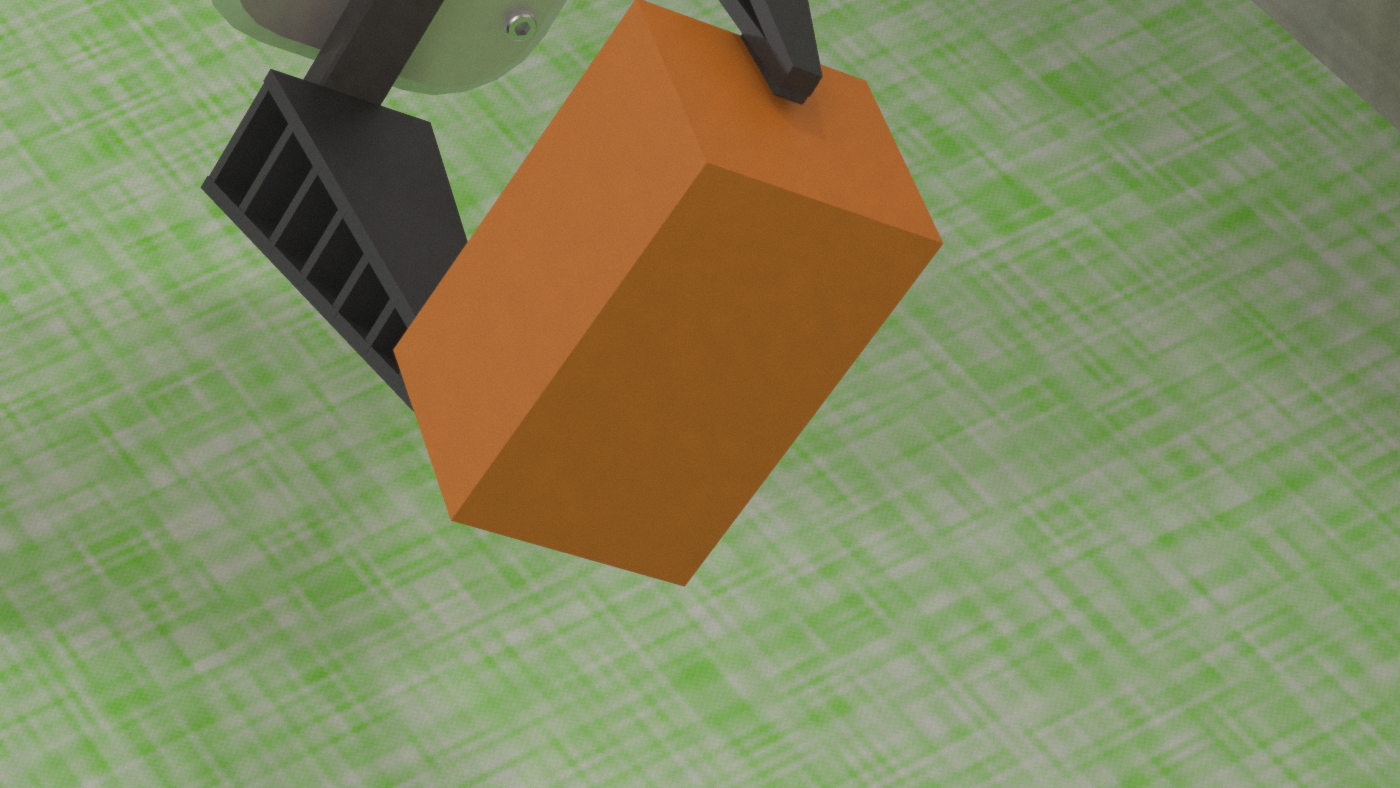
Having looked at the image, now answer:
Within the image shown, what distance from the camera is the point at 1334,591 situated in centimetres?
86.6

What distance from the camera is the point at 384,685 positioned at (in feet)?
2.81

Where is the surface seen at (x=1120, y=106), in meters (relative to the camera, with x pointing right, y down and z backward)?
(0.085, -0.058, -0.964)

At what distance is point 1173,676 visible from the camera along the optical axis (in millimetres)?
853

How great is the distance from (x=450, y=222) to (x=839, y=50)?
286 mm

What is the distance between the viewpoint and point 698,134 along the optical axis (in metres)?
0.60

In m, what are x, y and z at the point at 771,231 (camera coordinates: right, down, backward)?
(0.009, -0.021, -0.607)

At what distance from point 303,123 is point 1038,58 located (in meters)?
0.30

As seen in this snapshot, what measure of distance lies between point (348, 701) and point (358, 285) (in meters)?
0.18

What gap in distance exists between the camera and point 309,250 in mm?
707

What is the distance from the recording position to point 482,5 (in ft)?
2.38

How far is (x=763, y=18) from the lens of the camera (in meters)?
0.62

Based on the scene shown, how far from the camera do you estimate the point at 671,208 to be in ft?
1.97

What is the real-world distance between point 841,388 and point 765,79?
290mm

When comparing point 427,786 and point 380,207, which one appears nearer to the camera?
point 380,207

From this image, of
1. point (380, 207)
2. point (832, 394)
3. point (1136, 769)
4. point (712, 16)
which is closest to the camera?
point (380, 207)

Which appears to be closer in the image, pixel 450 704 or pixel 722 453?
pixel 722 453
